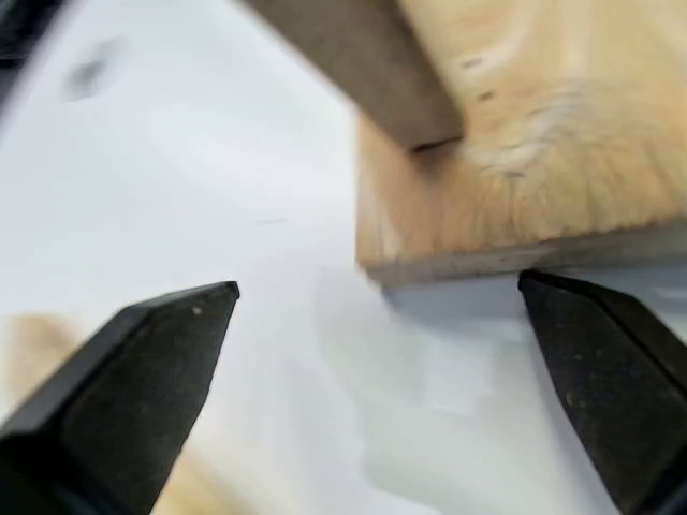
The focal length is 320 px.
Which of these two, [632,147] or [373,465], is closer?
[632,147]

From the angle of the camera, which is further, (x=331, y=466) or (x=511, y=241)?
(x=331, y=466)

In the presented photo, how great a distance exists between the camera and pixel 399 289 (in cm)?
11.9

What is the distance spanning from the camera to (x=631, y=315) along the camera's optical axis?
63 millimetres

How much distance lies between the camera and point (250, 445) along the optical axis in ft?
0.399

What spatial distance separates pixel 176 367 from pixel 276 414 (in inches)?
2.40

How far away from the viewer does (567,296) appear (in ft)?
0.238

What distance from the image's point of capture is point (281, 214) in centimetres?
14.2

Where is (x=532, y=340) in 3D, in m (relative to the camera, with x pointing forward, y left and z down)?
(0.098, -0.054, 0.020)

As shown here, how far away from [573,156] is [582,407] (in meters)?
0.057

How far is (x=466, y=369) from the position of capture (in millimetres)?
103

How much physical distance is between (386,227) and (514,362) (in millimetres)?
56

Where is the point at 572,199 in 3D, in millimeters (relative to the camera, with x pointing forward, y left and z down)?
(74, -50, -17)

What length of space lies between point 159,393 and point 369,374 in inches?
2.65

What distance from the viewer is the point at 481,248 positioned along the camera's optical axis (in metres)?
0.082

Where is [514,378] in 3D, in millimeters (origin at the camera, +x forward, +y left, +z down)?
(97, -48, 31)

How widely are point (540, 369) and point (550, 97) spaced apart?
7.3cm

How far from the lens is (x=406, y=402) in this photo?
10.7 cm

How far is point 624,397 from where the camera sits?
61mm
